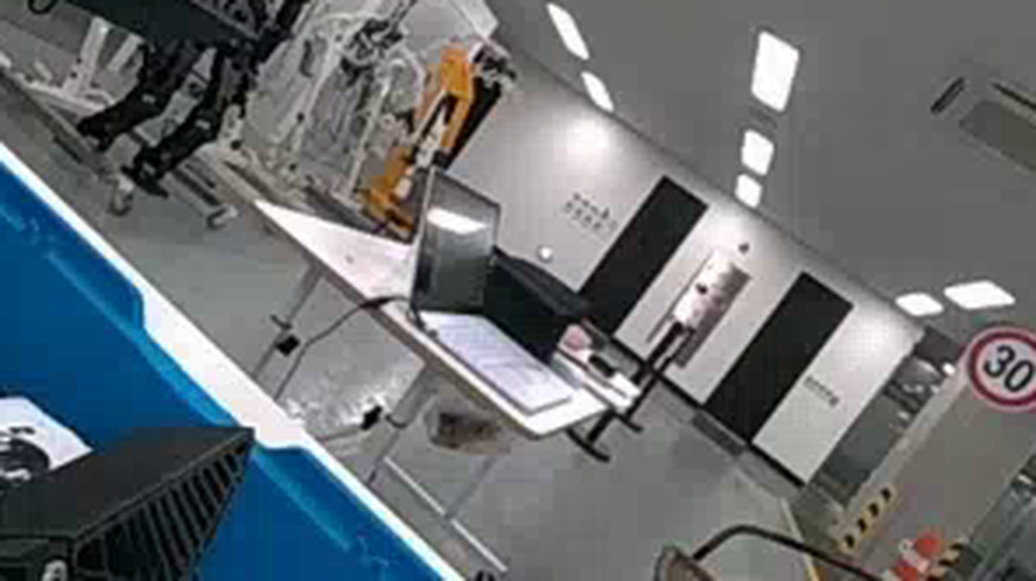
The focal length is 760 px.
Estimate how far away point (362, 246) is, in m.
1.433
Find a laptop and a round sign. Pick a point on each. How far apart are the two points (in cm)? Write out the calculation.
Laptop: pixel (491, 358), depth: about 123.7 cm
Round sign: pixel (1013, 372), depth: about 419.5 cm
Gap across the image: about 283.9 cm
Depth gap = 419.5 - 123.7 = 295.8 cm
Distance = sqrt(gap across the image^2 + depth gap^2) = sqrt(283.9^2 + 295.8^2) = 410.0 cm
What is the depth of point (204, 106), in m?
3.262
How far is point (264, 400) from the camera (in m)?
0.471
